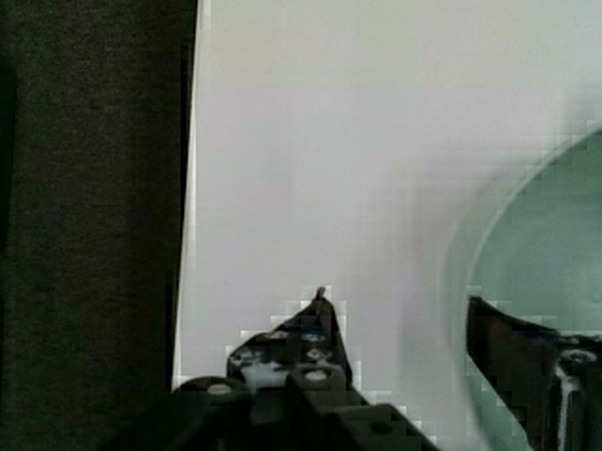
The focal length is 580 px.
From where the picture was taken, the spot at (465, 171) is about 212 mm away.
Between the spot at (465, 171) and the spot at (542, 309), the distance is 56 mm.
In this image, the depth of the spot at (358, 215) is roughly 210 mm.
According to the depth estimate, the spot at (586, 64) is 215 mm from the camera.
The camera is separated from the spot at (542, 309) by 209 mm.
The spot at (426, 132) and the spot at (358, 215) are 39 mm apart.
